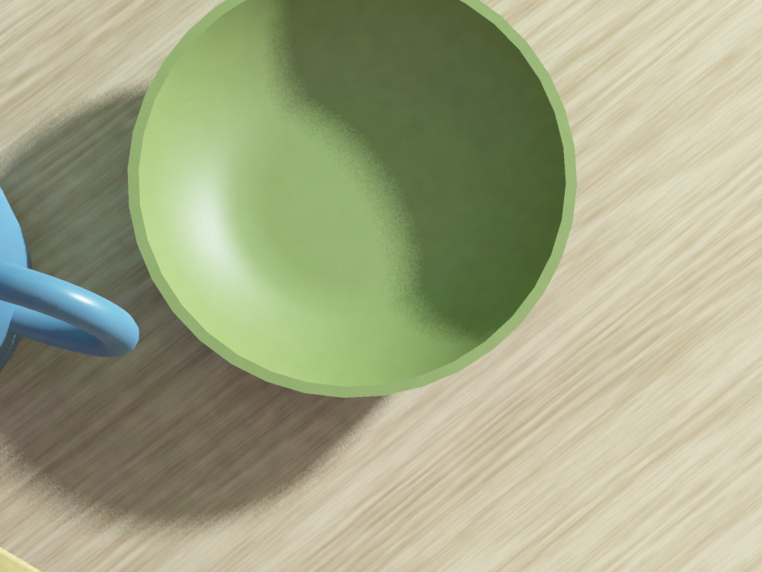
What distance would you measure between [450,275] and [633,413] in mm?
63

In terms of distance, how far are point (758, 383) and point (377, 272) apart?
10.9 cm

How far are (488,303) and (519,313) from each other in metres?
0.017

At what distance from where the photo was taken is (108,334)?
2.470 ft

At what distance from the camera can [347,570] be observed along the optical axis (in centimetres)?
79.9

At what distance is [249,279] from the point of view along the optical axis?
810 millimetres

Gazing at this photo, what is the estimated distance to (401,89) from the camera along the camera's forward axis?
32.40 inches

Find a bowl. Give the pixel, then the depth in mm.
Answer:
(352, 188), 818 mm

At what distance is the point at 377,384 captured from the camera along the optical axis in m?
0.781

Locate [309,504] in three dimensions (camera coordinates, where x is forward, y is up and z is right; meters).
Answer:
(0.803, -0.060, -0.020)

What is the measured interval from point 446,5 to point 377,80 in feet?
0.104

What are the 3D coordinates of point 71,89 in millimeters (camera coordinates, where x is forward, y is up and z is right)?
(828, 55, -87)

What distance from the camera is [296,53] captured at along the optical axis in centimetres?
82.0

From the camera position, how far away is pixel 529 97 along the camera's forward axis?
0.805 m

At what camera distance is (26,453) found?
31.73 inches
